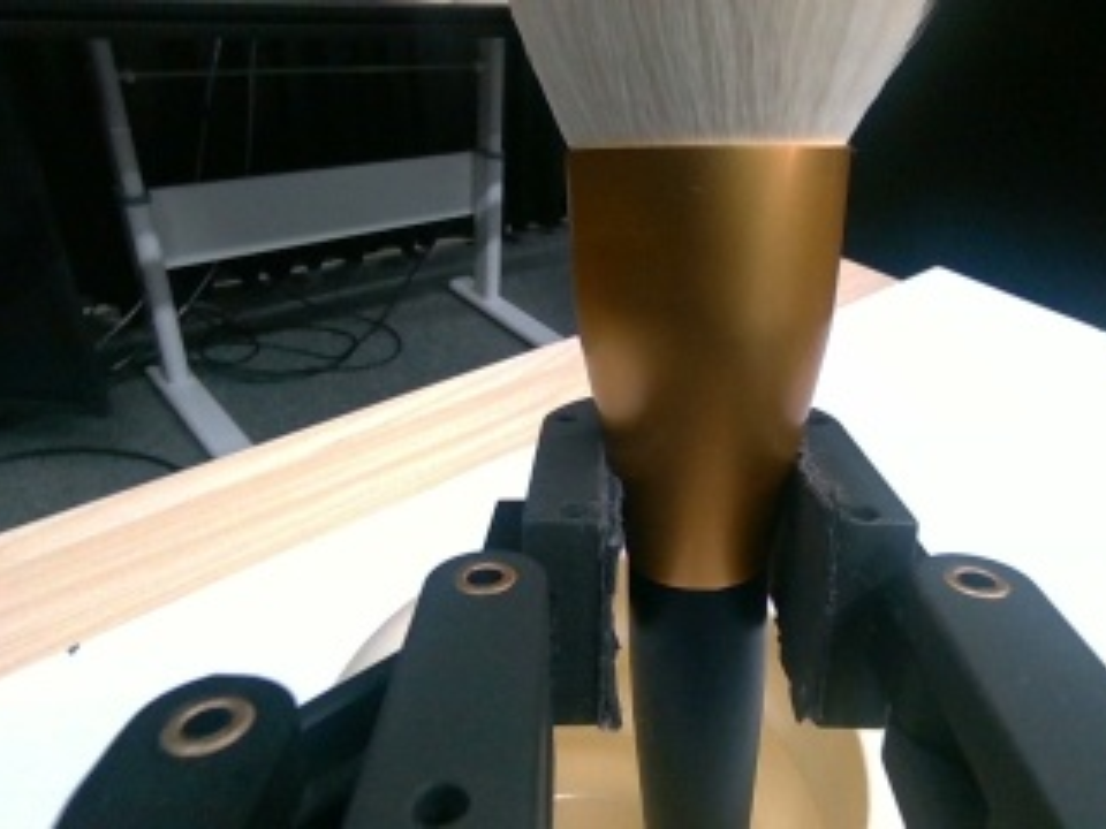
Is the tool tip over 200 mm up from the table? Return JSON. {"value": false}
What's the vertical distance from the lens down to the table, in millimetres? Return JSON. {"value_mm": 205}
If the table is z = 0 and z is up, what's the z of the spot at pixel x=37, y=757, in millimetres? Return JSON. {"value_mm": 0}
